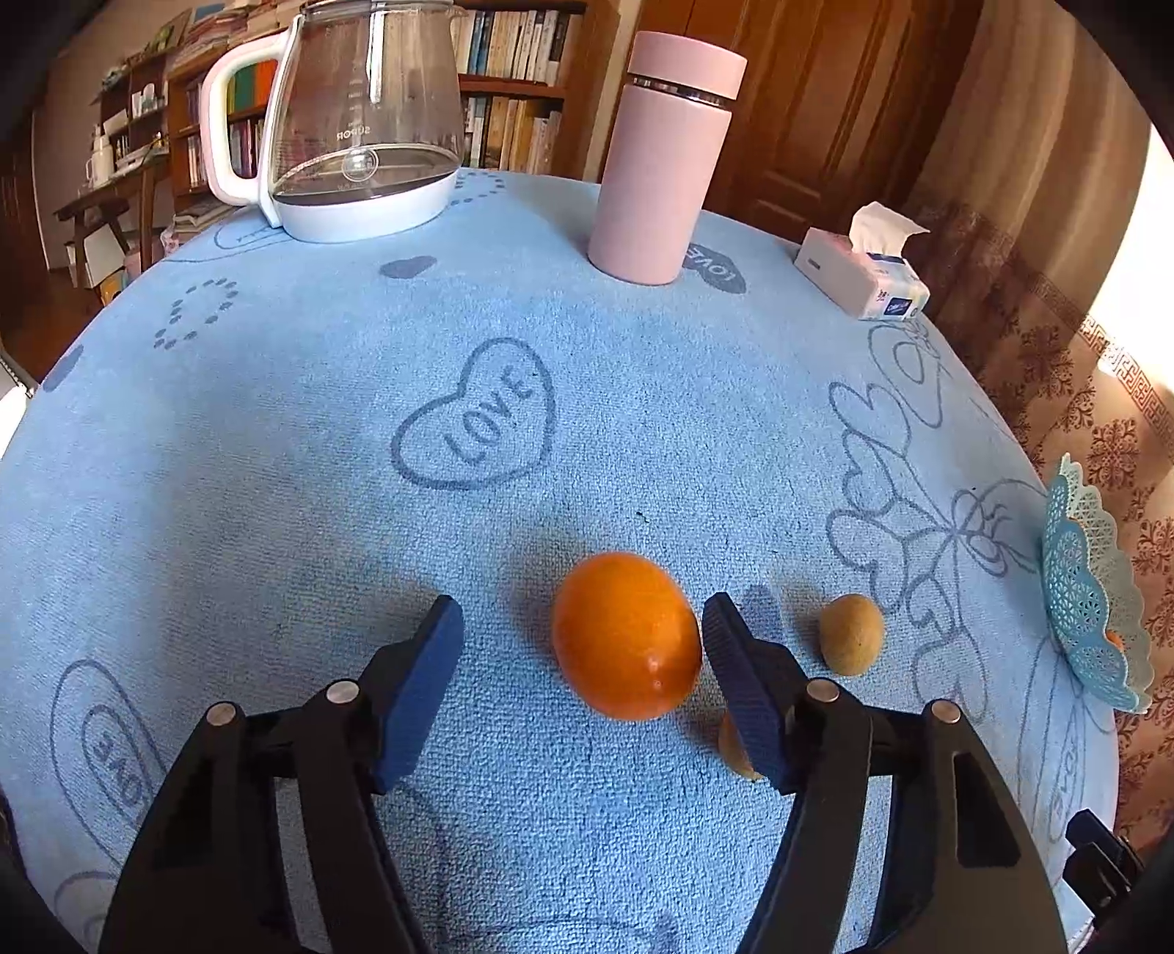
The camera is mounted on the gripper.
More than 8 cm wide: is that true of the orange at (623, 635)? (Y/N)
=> N
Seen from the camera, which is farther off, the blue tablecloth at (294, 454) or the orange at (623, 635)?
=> That would be the blue tablecloth.
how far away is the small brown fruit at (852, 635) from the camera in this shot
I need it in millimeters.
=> Depth: 120 mm.
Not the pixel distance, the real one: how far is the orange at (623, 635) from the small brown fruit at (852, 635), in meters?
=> Around 0.082 m.
